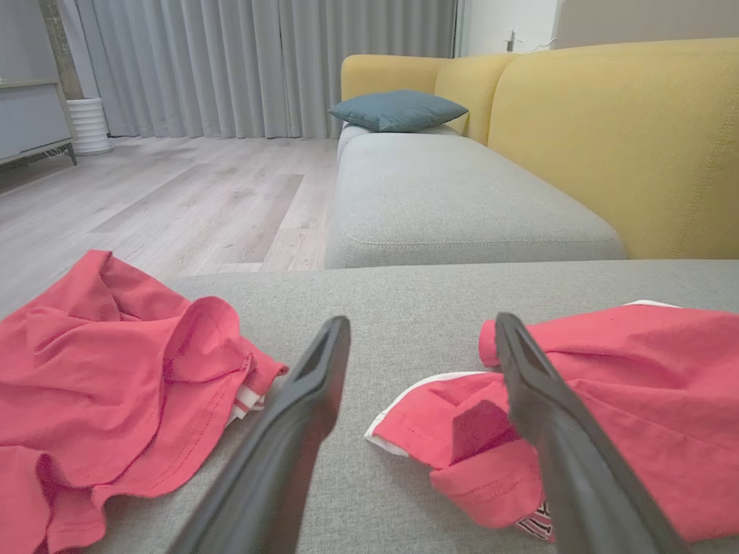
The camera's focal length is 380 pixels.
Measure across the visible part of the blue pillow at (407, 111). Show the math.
Physical size ≈ 64.3 cm
Edges: (329, 111), (467, 111)
Size in pixels = 467 − 329 = 138 px
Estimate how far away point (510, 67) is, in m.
1.402
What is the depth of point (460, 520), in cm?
20.1
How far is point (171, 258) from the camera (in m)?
1.253
